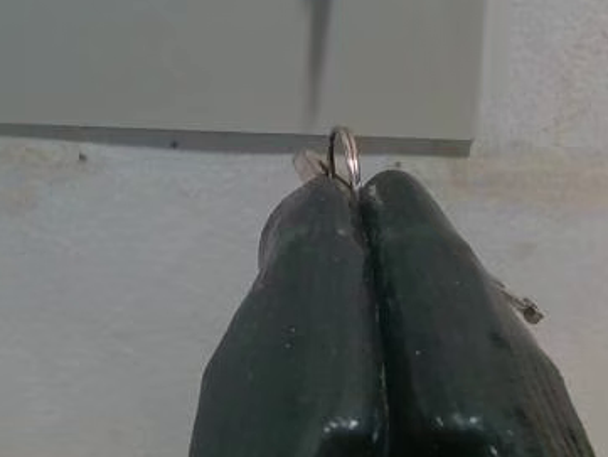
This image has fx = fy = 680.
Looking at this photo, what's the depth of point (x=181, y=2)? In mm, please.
I'd say 330 mm.

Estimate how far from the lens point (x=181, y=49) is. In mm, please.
Depth: 340 mm.

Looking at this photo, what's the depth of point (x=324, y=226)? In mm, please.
Roughly 78 mm from the viewpoint.

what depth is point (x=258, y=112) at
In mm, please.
About 349 mm from the camera.

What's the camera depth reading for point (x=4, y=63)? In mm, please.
Roughly 359 mm.

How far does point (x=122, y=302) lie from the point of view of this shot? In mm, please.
I'd say 414 mm.

